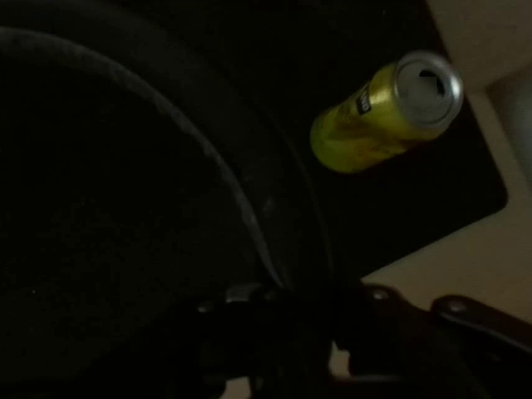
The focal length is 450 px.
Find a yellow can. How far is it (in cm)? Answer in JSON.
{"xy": [386, 114], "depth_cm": 32.0}
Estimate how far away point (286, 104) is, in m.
0.42
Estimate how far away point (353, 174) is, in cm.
42.9
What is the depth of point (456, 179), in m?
0.45
